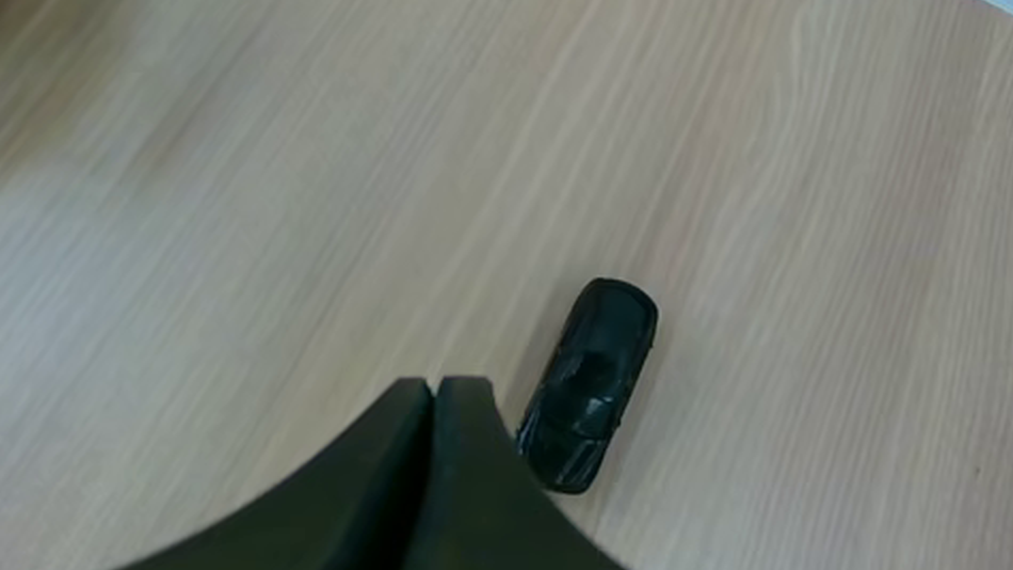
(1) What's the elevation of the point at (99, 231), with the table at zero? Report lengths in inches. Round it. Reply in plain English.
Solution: The point at (99, 231) is 0 inches above the table.
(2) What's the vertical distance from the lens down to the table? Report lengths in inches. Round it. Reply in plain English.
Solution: The camera is 11 inches above the table.
